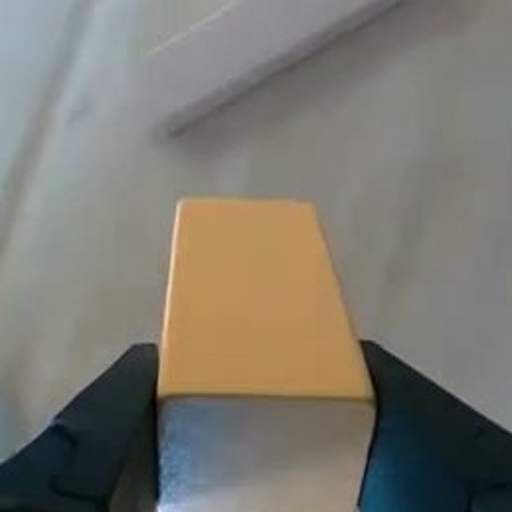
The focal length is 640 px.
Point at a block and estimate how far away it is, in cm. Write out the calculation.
Pixel: (265, 398)
Edge pixels: (161, 367), (364, 367)
Size in the image = 364 - 161 = 203 px
Physical size: about 2.9 cm
Distance from the camera = focal length * physical size / size in the image = 640 * 2.9 / 203 = 9.1 cm
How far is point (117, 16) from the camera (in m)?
0.272
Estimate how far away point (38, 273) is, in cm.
27.2
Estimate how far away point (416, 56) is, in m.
0.242
